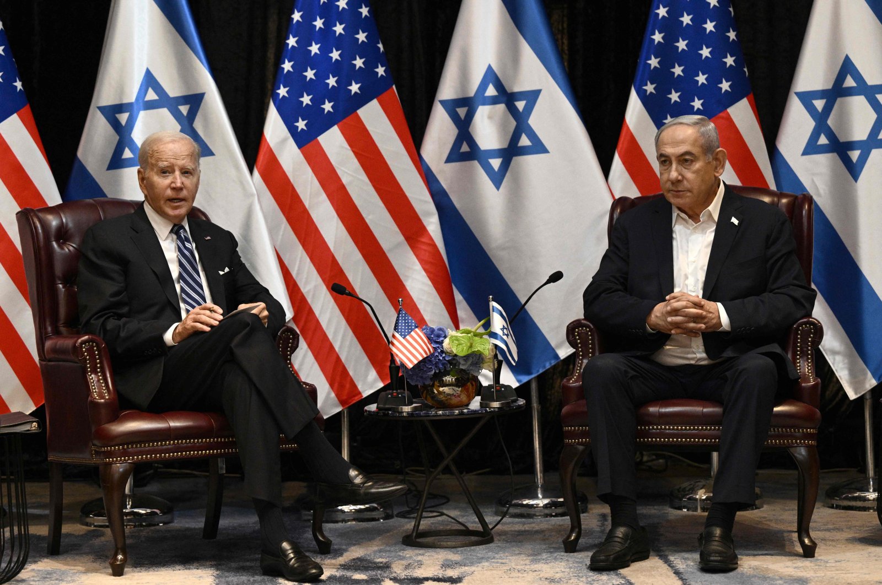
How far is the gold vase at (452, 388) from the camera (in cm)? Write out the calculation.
Edges: (419, 388), (477, 388)
Physical span across the line of sight ≈ 19.2 cm
Apparent span = 477 - 419 = 58 px
Focal length ≈ 2070 px
Depth = focal length * physical span / apparent span = 2070 * 19.2 / 58 = 685.2 cm
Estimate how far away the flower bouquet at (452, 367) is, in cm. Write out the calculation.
Edges: (401, 364), (491, 364)
Physical span across the line of sight ≈ 29.8 cm
Apparent span = 491 - 401 = 90 px
Depth = focal length * physical span / apparent span = 2070 * 29.8 / 90 = 685.4 cm
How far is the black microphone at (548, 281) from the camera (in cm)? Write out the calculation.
Edges: (509, 320), (562, 271)
Physical span across the line of sight ≈ 24.1 cm
Apparent span = sqrt((562 - 509)^2 + (320 - 271)^2) = 72 px
Depth = focal length * physical span / apparent span = 2070 * 24.1 / 72 = 692.9 cm
